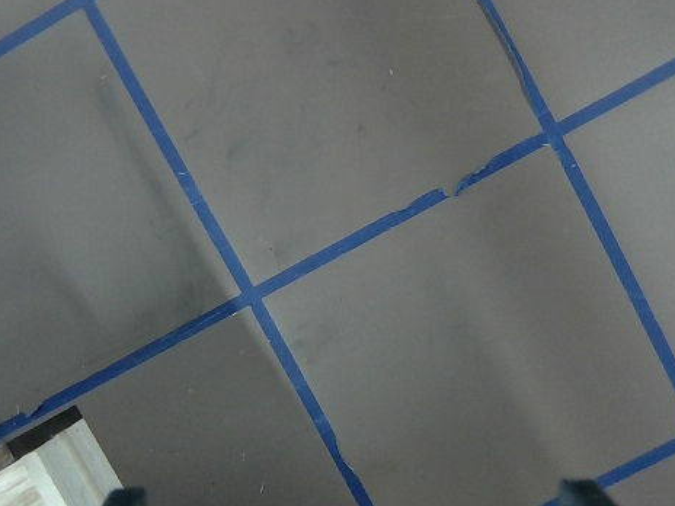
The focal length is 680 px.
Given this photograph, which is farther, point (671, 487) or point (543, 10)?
point (671, 487)

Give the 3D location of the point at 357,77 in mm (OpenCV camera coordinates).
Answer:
(13, -121, 468)

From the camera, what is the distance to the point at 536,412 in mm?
492

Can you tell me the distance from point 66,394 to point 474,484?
1.001ft

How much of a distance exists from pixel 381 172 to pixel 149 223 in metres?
0.17

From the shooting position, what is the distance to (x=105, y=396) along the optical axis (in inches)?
19.04

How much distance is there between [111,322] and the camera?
0.48 m

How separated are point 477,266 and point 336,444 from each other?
6.42 inches

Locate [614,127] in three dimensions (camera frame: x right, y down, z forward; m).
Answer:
(0.190, -0.086, 0.476)

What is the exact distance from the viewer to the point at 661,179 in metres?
0.48

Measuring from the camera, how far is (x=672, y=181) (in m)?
0.48

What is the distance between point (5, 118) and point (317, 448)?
32.5 centimetres

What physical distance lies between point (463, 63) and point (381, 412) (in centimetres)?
25.2

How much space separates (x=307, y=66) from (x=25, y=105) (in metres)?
0.20

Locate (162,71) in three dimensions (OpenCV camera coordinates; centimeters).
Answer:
(-12.2, -12.6, 46.4)

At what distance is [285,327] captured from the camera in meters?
0.48

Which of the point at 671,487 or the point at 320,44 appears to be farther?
the point at 671,487

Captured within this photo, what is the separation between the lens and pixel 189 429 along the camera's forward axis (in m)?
0.49

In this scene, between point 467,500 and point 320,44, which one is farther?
point 467,500

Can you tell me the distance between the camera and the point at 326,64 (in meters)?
0.47

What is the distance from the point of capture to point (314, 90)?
46.8 cm
